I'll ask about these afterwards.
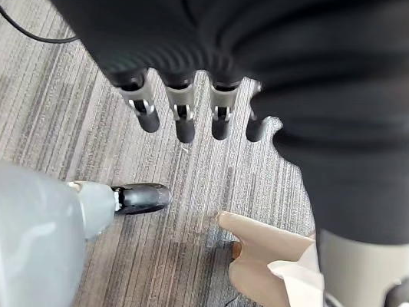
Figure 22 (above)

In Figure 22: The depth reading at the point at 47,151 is 0.49 m.
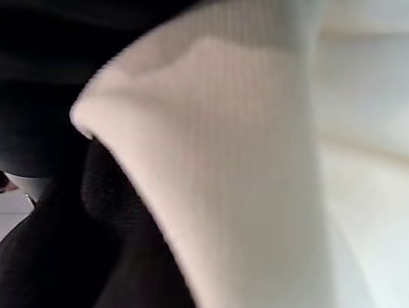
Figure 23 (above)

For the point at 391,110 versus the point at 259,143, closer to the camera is the point at 259,143.
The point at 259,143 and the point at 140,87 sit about 0.02 m from each other.
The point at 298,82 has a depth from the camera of 0.05 m.
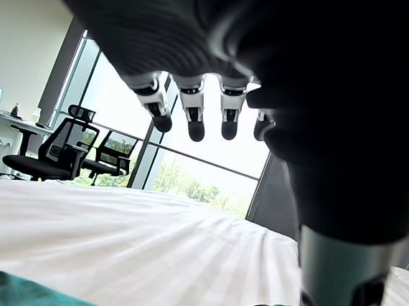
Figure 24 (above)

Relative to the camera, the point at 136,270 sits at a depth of 0.26 m.
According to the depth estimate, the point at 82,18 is 0.07 m from the camera.
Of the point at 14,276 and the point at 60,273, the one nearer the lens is the point at 14,276.
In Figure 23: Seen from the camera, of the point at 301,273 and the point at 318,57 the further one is the point at 318,57.
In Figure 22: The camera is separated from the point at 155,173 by 0.54 m.
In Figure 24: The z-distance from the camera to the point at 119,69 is 0.10 m.
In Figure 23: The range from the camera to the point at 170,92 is 0.05 m.
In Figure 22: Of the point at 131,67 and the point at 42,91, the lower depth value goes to the point at 131,67.
